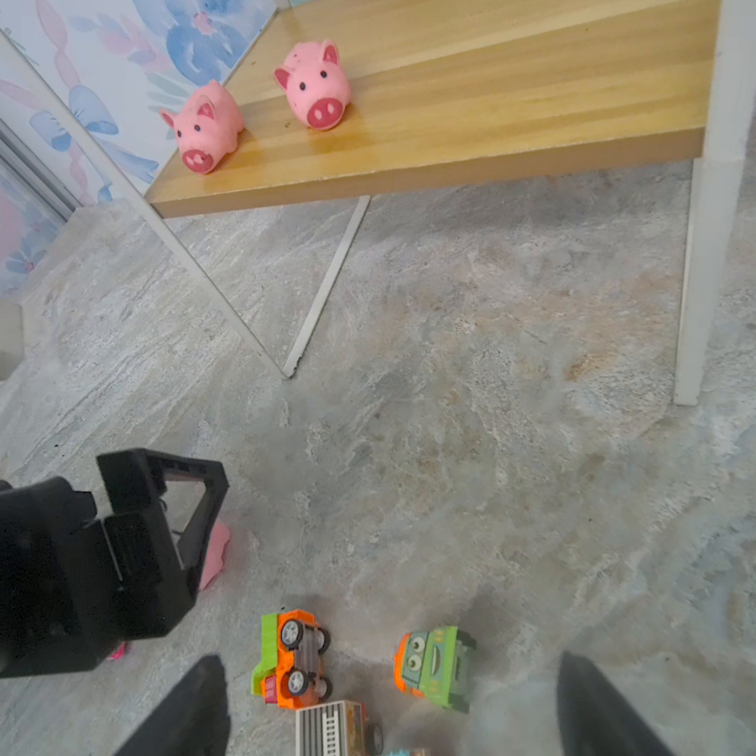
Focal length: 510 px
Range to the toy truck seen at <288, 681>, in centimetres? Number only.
25.7
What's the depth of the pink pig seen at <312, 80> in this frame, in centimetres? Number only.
23.8
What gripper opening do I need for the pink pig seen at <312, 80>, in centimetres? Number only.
2.9
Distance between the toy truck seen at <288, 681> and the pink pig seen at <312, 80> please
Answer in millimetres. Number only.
276
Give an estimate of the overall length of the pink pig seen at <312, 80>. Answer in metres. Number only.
0.042
